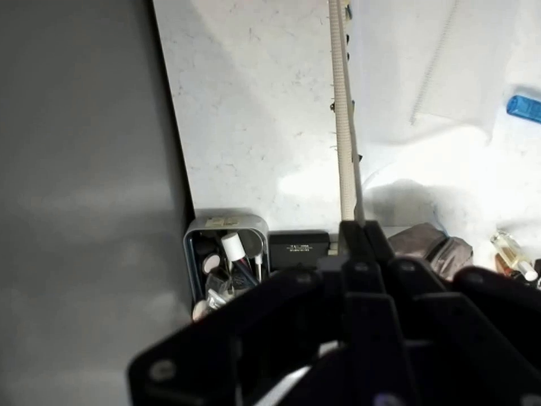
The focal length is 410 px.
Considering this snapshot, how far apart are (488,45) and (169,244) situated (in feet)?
1.95

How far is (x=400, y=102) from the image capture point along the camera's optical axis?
657 mm

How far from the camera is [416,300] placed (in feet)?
0.34

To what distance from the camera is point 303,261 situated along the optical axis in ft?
2.52

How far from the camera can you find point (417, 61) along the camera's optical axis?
2.057ft

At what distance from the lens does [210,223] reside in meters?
0.76

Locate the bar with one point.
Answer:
[342,113]

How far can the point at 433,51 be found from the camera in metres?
0.62

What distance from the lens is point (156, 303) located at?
2.135 ft

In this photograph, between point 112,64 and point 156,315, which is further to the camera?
point 156,315

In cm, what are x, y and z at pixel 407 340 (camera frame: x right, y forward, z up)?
(3.5, 10.3, -3.5)

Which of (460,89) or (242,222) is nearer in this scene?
(460,89)

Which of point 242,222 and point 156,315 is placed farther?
point 242,222

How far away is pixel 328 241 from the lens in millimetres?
763

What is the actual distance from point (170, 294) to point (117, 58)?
384mm

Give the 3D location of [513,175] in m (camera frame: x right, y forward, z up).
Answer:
(0.419, 0.701, 0.048)

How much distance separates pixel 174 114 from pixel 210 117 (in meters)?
0.09

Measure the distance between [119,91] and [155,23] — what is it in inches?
7.39
